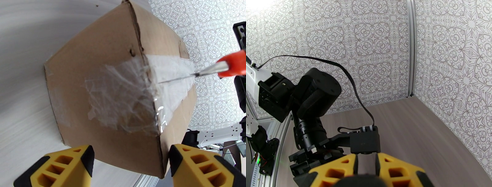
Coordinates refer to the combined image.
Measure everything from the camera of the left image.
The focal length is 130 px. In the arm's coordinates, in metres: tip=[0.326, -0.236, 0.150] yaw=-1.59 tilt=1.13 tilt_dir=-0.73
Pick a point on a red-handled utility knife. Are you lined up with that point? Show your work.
Red-handled utility knife: pixel (235, 62)
Spot straight below the gripper: (131, 152)
Gap right in the picture ≈ -0.019 m (as if seen from straight overhead; perspective puts the point's pixel right of the landing spot)
Gap up in the picture ≈ 0.047 m
Picture right, in the arm's axes = (cos(yaw), sin(yaw)) = (cos(-1.59), sin(-1.59)) = (-0.019, -1.000)
Picture up, in the arm's axes = (-sin(yaw), cos(yaw)) = (1.000, -0.019)
Move = gap right × picture right + gap up × picture up = -0.019 × (-0.019, -1.000) + 0.047 × (1.000, -0.019) = (0.047, 0.018) m
New position = tip + move = (0.326, -0.236) + (0.047, 0.018) = (0.373, -0.218) m
Length of the move = √(0.047² + 0.018²) = 0.050 m
Lined up (within 0.02 m)? 0.050 ≥ 0.02, so no
